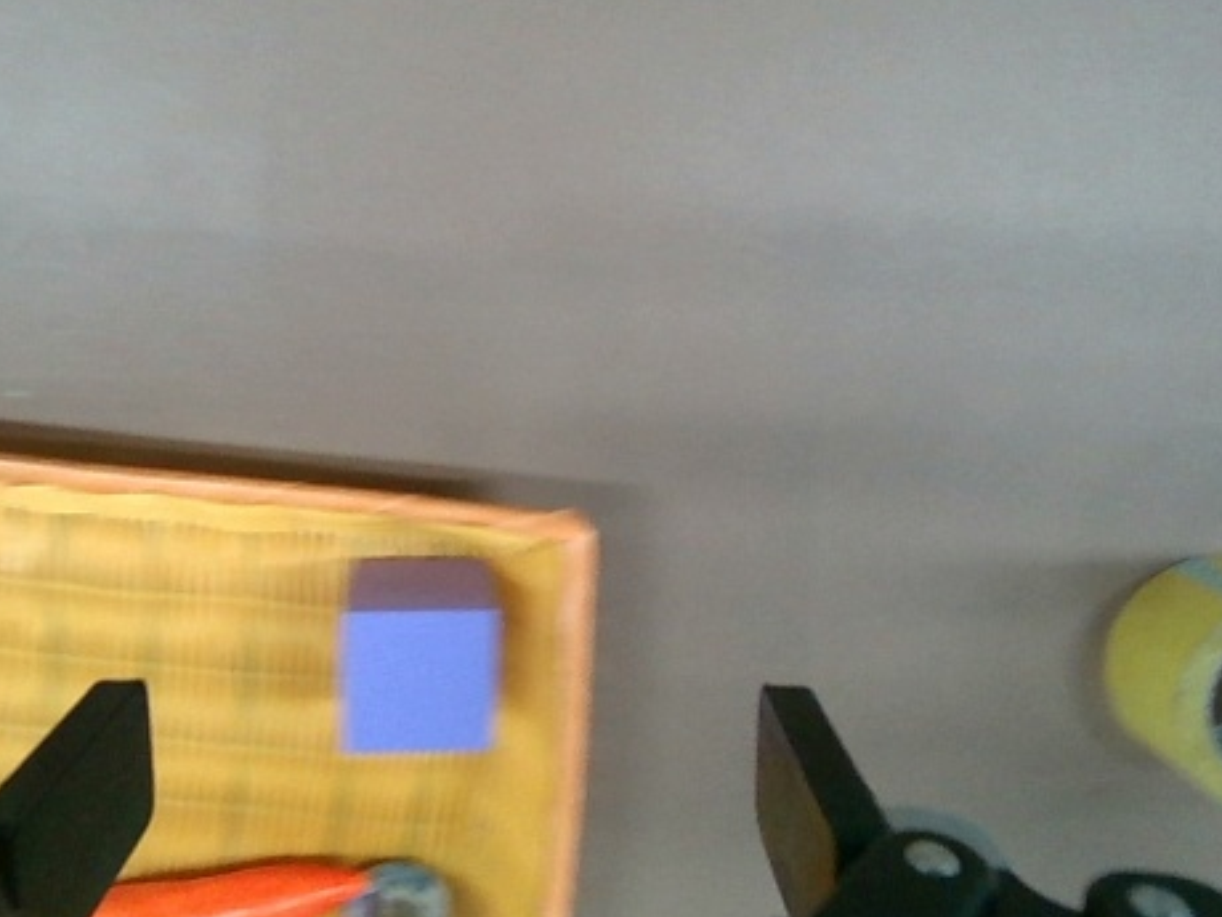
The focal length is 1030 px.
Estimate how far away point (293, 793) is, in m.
0.474
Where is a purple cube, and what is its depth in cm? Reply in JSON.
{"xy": [418, 652], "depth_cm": 40.2}
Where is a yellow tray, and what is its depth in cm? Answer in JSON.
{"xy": [70, 572], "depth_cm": 45.1}
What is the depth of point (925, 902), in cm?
9.8
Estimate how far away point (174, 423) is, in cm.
45.2
